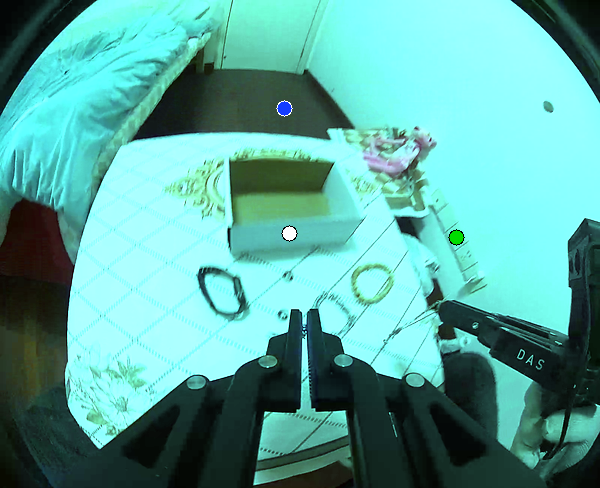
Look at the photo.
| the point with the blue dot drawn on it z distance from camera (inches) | 54.8 |
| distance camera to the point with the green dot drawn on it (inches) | 30.0 |
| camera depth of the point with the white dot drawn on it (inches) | 11.5 |
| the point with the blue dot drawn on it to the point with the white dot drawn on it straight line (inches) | 59.1 |
